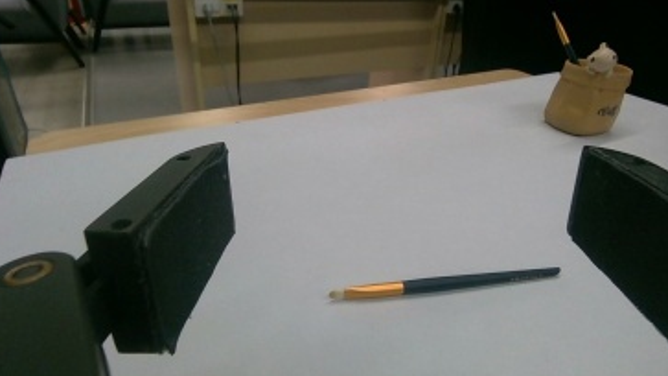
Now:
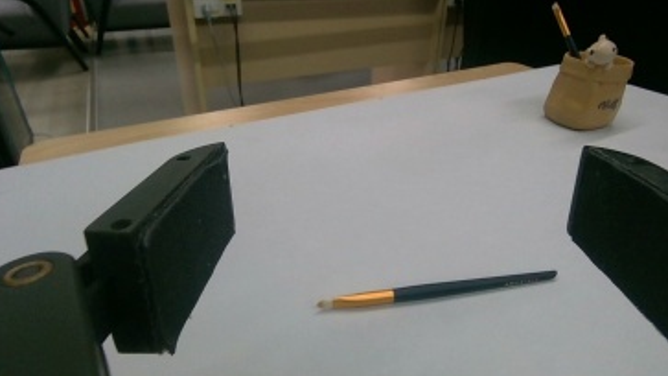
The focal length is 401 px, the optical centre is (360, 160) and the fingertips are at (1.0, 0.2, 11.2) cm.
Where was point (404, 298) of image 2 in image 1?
[413, 291]
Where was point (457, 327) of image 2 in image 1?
[465, 319]
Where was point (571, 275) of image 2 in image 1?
[573, 272]
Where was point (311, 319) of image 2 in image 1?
[323, 310]
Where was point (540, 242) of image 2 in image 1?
[542, 240]
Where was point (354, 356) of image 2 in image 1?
[365, 345]
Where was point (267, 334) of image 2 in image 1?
[279, 323]
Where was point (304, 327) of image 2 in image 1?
[315, 317]
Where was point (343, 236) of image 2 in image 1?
[350, 231]
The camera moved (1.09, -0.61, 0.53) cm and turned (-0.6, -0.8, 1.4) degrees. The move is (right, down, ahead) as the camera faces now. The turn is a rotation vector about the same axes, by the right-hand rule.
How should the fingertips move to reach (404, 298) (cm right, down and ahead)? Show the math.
In image 1: (413, 291)
Lens distortion: small
Corrected for the turn = (413, 291) rotated by (0.6, 0.8, -1.4) degrees = (422, 285)
Shift in x = 422 - 404 = 18 px
Pixels from centre = 422 - 360 = 62 px
Depth = (focal length · move right - pixels from centre · move ahead) / shift = (401 · 1.09 - 62 · 0.53) / 18 = (437.09 - 32.86) / 18 = 404.23 / 18 = 22.5 cm
Right of the camera = (x - centre x) · depth / focal length = (404 - 360) · 22.5 / 401 = 2.5 cm
Down from the camera = (y - centre y) · depth / focal length = (298 - 160) · 22.5 / 401 = 7.7 cm
From the fingertips = (right, down, depth) - fingertips = (2.5, 7.7, 22.5) - (1.0, 0.2, 11.2) = (1.5, 7.5, 11.3) cm
Between the fingers? no
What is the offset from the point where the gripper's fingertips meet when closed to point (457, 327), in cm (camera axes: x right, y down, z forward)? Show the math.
In image 1: (465, 319)
Lens distortion: small
Corrected for the turn = (465, 319) rotated by (0.6, 0.8, -1.4) degrees = (474, 312)
Shift in x = 474 - 457 = 17 px
Pixels from centre = 474 - 360 = 114 px
Depth = (focal length · move right - pixels from centre · move ahead) / shift = (401 · 1.09 - 114 · 0.53) / 17 = (437.09 - 60.42) / 17 = 376.67 / 17 = 22.2 cm
Right of the camera = (x - centre x) · depth / focal length = (457 - 360) · 22.2 / 401 = 5.4 cm
Down from the camera = (y - centre y) · depth / focal length = (327 - 160) · 22.2 / 401 = 9.2 cm
From the fingertips = (right, down, depth) - fingertips = (5.4, 9.2, 22.2) - (1.0, 0.2, 11.2) = (4.4, 9.0, 11.0) cm
Between the fingers? no
